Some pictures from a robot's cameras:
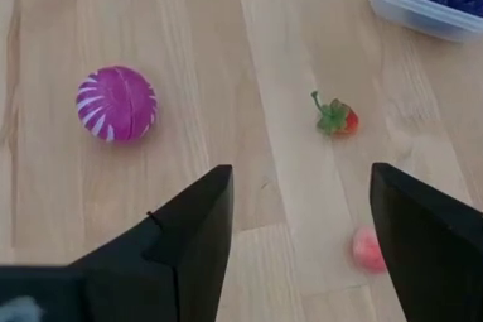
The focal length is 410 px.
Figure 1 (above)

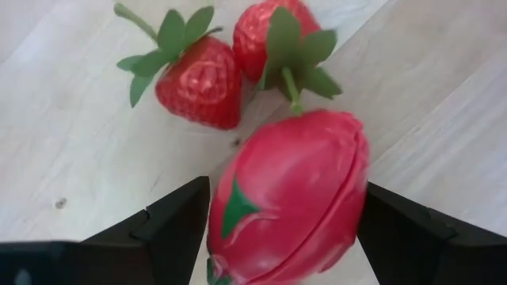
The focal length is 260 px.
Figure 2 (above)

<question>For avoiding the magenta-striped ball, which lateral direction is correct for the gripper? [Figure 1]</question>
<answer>right</answer>
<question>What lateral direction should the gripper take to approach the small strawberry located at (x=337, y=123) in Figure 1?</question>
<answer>right</answer>
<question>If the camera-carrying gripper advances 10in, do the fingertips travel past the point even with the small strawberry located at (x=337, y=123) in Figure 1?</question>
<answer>yes</answer>
